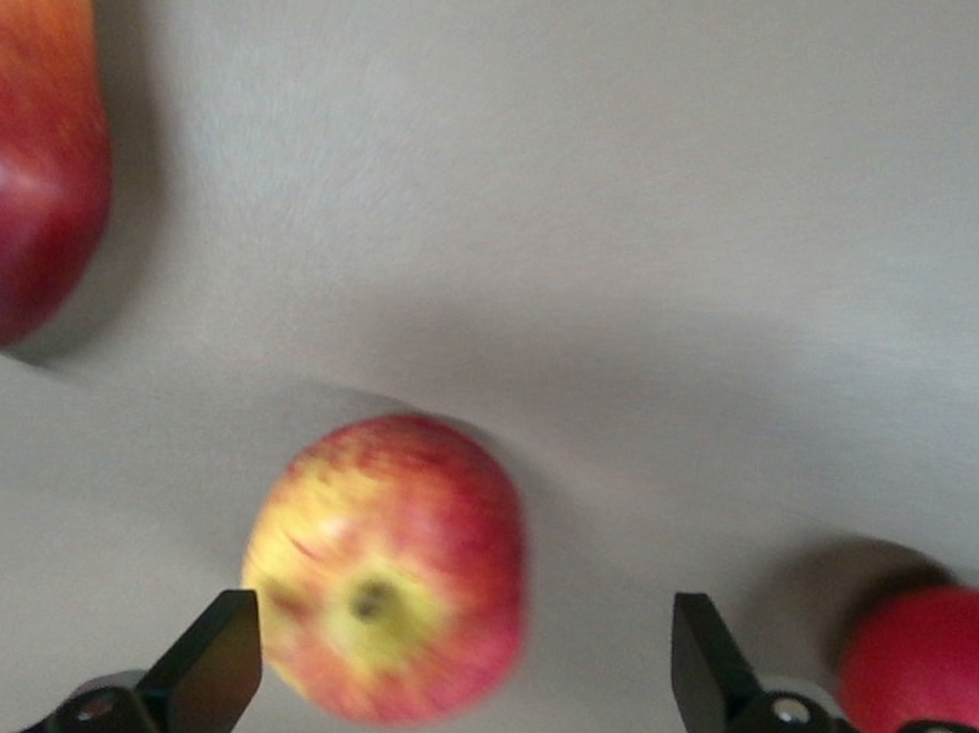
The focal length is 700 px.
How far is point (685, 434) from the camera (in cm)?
22.1
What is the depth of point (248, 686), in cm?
14.5
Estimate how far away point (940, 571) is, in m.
0.234
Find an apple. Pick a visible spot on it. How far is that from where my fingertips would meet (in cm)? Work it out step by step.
Where the fingertips would meet: at (465, 631), depth ≈ 16.4 cm
Apple: at (387, 569), depth ≈ 15.0 cm
Ahead = object depth − fingertip depth = 15.0 − 16.4 = -1.4 cm
Right of the fingertips ≈ -1.6 cm
Down from the fingertips ≈ -1.9 cm
Total distance = √(ahead² + right² + down²) = √((-1.4)² + (-1.6)² + (-1.9)²) = 2.9 cm
